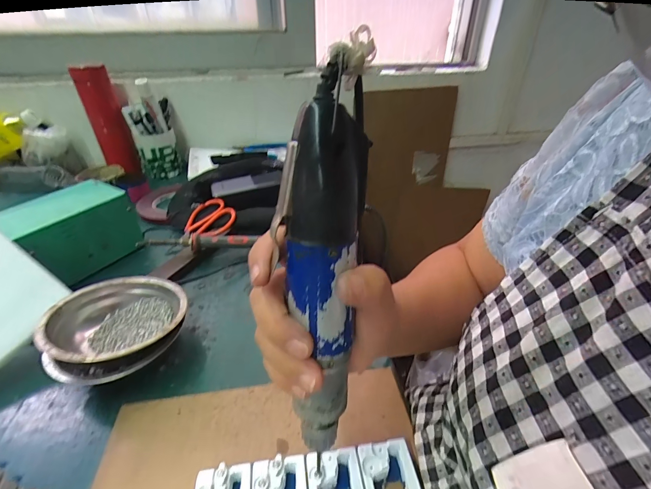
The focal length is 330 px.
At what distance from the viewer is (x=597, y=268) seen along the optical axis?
174 millimetres

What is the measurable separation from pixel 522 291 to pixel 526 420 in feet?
0.239

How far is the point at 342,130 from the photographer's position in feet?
0.512

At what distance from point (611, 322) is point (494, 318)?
6.4cm

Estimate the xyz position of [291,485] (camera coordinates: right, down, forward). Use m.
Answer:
(-0.027, 0.188, 0.259)

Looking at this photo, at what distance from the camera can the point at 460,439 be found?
201 mm

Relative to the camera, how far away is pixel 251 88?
2.264ft

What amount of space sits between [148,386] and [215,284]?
15.3 cm

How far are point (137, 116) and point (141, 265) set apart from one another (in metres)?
0.338

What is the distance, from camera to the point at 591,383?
6.01 inches

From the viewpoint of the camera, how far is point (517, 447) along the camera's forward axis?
0.544ft

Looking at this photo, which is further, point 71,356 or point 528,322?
point 71,356

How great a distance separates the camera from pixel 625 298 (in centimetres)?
15.6

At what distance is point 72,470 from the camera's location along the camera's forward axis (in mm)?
278

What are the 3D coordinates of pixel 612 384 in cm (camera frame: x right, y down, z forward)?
(12.7, 6.2, 14.7)

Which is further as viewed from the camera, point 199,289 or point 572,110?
point 199,289

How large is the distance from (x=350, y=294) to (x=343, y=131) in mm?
80

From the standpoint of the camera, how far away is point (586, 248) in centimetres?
18.4

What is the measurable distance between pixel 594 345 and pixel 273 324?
0.157m

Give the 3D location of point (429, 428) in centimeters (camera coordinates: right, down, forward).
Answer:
(8.3, 14.7, 26.5)

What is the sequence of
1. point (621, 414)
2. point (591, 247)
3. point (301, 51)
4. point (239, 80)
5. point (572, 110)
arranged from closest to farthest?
point (621, 414) < point (591, 247) < point (572, 110) < point (301, 51) < point (239, 80)

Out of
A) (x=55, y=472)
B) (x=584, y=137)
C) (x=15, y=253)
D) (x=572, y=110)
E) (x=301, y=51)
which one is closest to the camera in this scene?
(x=584, y=137)

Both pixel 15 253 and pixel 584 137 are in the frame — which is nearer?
pixel 584 137
